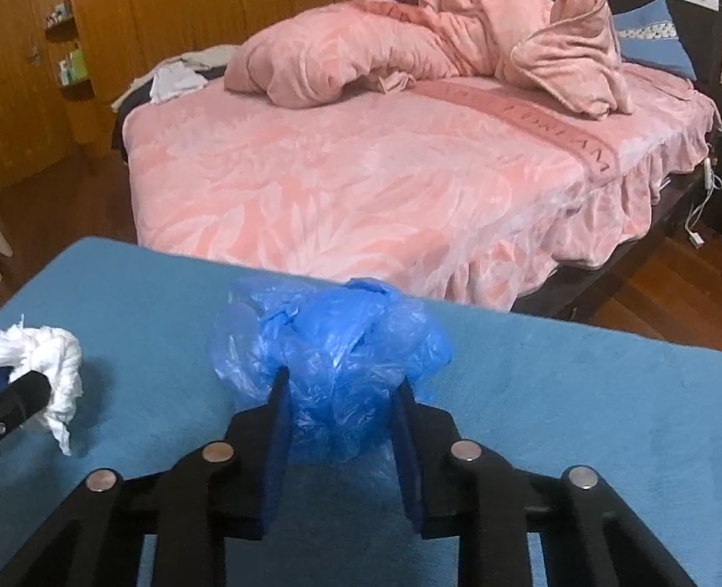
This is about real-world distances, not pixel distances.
Operator: how far is it the spot at pixel (61, 213) to the spot at pixel (14, 232)
Reply in plain English.
Robot: They're about 0.35 m apart.
Operator: whether the spot at pixel (70, 110) is farther from the viewer than the spot at pixel (14, 232)
Write 1 for yes and 0 for no.
Robot: 1
Operator: Give the depth of the spot at pixel (6, 233) relative to the camera. Reply in plain English.
Robot: The camera is 1.61 m from the spot at pixel (6, 233).
Operator: How much farther than the spot at pixel (61, 213) is the spot at pixel (100, 150) from the camera? Reply in plain English.
Robot: My estimate is 0.59 m.
Operator: How far away from the viewer does the spot at pixel (122, 13) sit? Reply in plain English.
Robot: Approximately 1.74 m.
Operator: How far back from the lens is the spot at pixel (113, 327)? Reply in plain English.
Robot: 0.24 m from the camera.
